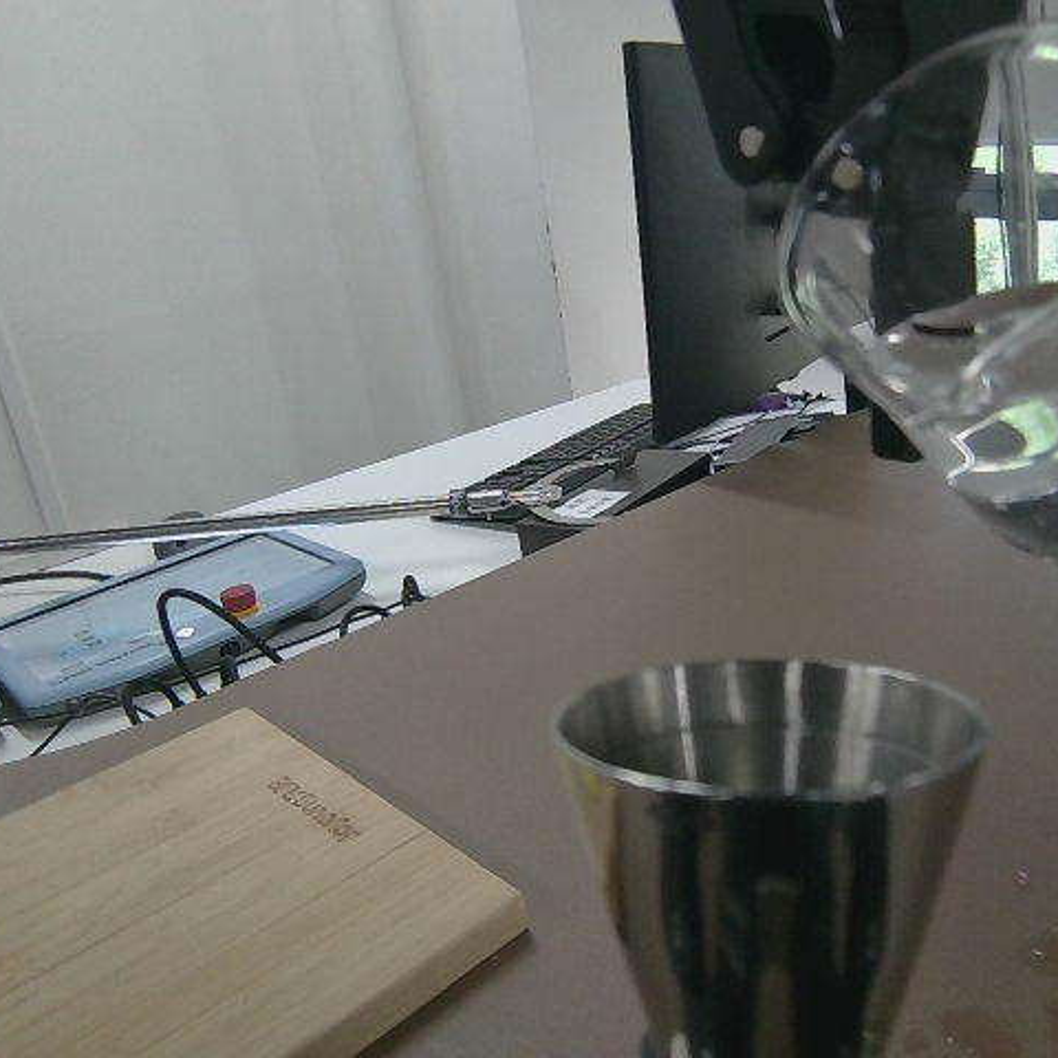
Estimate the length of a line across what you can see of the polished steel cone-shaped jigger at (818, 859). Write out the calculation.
Real span ≈ 5.3 cm
Edges: (596, 859), (944, 859)
Span in the image = 944 - 596 = 348 px
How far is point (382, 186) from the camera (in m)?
2.444
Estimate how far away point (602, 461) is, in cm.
106.7
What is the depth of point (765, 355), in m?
1.019
